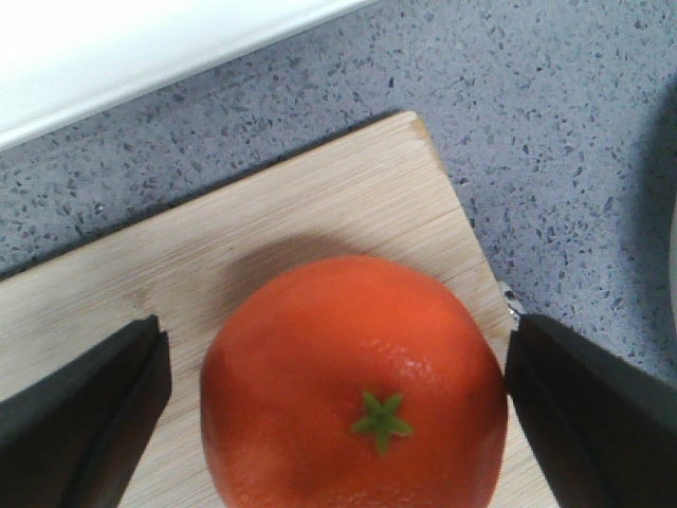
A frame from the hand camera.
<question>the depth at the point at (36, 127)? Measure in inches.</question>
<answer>~5.6 in</answer>
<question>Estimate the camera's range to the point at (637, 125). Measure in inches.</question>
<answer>~7.7 in</answer>
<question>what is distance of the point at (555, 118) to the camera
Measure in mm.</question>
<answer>~189 mm</answer>
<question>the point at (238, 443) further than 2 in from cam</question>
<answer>yes</answer>
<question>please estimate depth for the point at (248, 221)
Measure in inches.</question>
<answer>~5.9 in</answer>
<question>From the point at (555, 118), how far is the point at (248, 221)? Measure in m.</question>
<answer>~0.118 m</answer>
